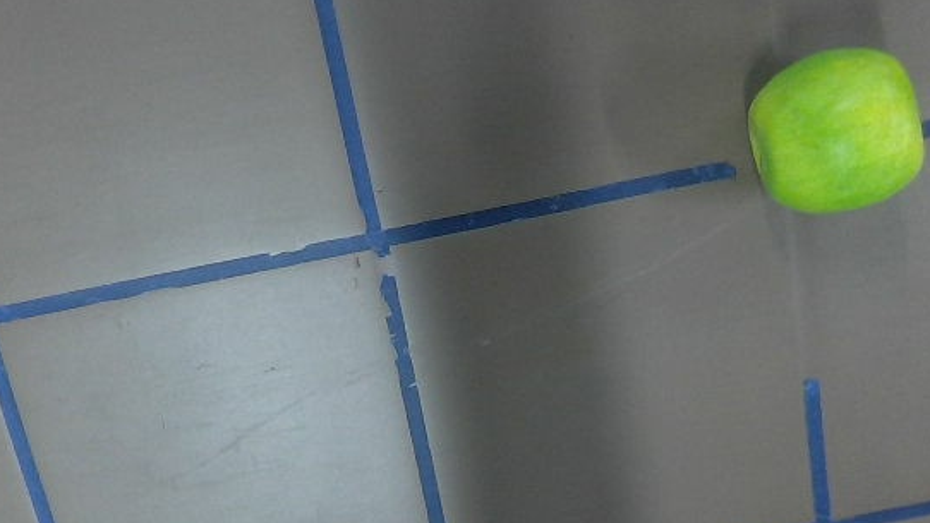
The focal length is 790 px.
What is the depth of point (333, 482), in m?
0.495
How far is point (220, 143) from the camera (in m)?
0.447
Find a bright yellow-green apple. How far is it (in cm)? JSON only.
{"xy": [836, 127], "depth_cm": 38.8}
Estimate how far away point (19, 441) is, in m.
0.486
